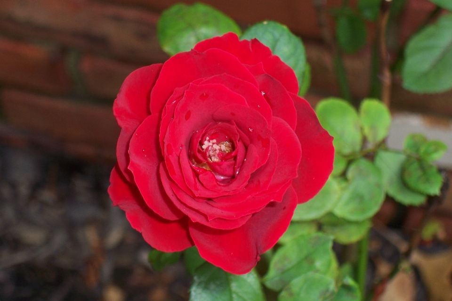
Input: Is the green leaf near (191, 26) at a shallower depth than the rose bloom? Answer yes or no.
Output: no
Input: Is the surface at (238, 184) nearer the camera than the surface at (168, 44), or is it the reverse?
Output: the surface at (238, 184)
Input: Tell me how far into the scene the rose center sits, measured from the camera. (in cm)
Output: 24.9 cm
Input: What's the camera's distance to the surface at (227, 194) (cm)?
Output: 22.8 cm
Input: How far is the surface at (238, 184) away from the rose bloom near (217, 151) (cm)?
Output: 2.5 cm
